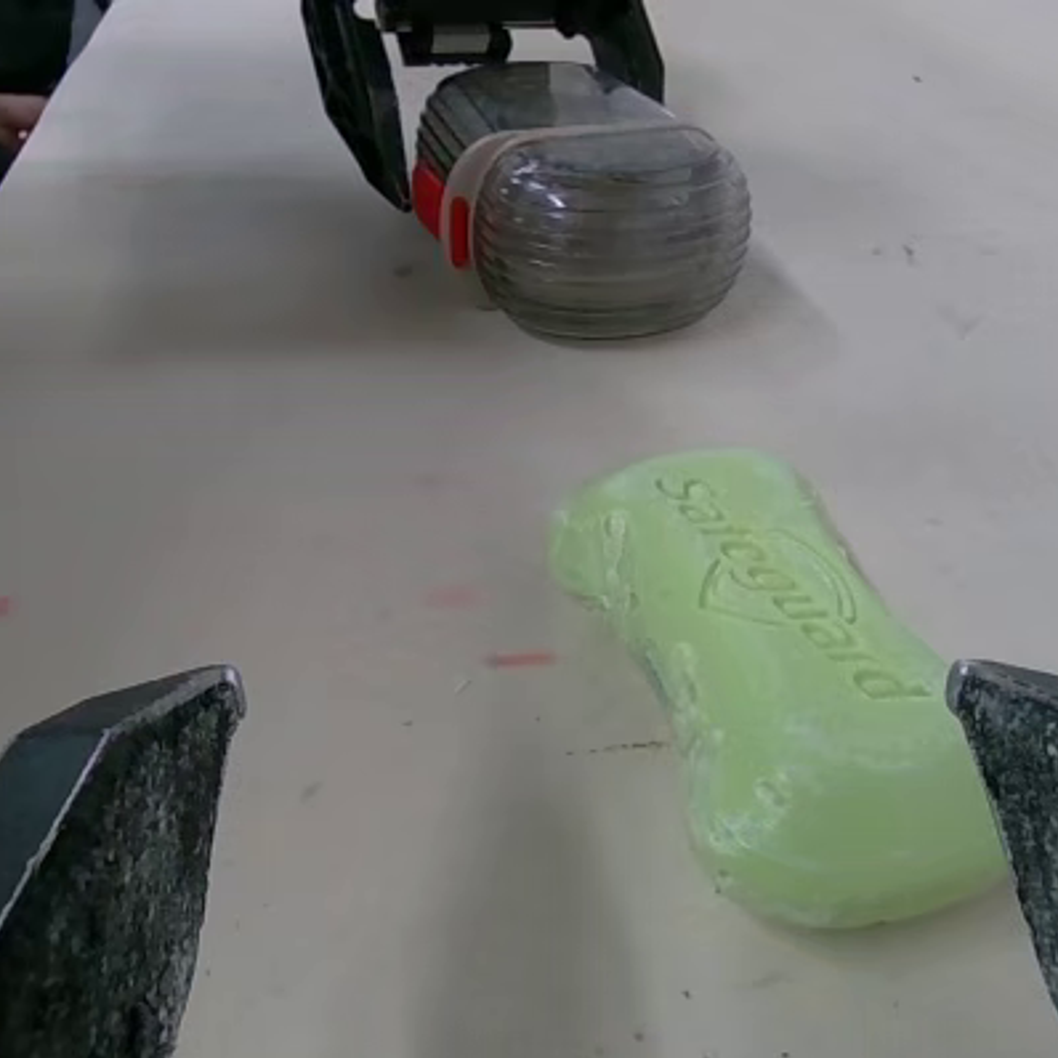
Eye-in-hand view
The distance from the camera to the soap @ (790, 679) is 5.7in.
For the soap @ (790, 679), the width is 1.5in.
